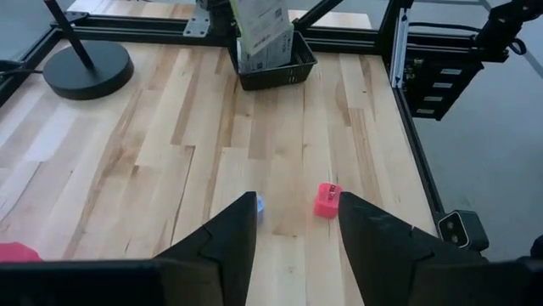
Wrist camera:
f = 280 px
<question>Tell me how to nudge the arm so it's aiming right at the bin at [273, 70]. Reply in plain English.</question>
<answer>Shift it 1.2 cm to the left and 3.1 cm up.</answer>
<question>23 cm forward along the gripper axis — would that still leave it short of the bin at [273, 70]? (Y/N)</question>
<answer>Y</answer>
